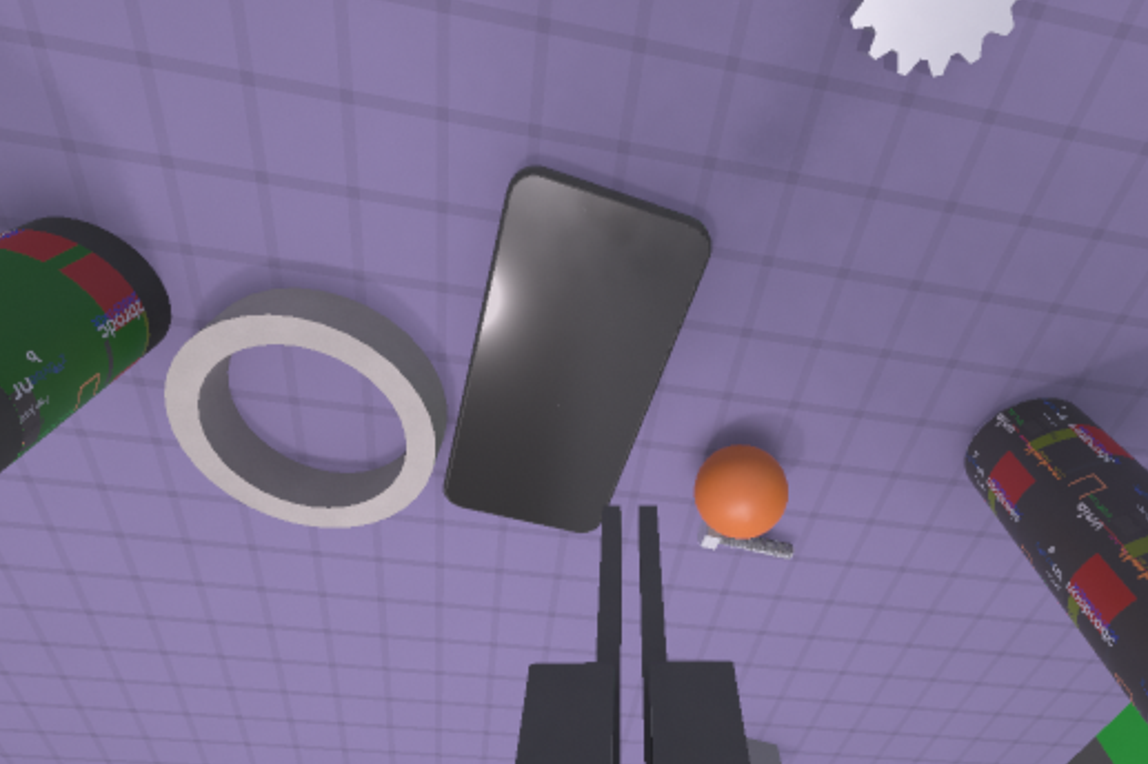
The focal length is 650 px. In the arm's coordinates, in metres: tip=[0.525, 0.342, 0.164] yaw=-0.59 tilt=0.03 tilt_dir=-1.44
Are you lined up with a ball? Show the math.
Ball: at (740, 491)
Going straight down, the gripper lands at: (621, 326)
Error right in the image ≈ 0.046 m
Error up in the image ≈ -0.060 m
Image right, in the arm's axes = (cos(yaw), sin(yaw)) = (cos(-0.59), sin(-0.59)) = (0.831, -0.556)
Image up, in the arm's axes = (-sin(yaw), cos(yaw)) = (0.556, 0.831)
Move = error right * image right + error up * image up = 0.046 * (0.831, -0.556) + (-0.060) * (0.556, 0.831) = (0.005, -0.075) m
Target = tip + move = (0.525, 0.342) + (0.005, -0.075) = (0.530, 0.267) m
Length of the move = sqrt(0.005^2 + (-0.075)^2) = 0.075 m
Lined up (within 0.02 m)? 0.075 >= 0.02, so no
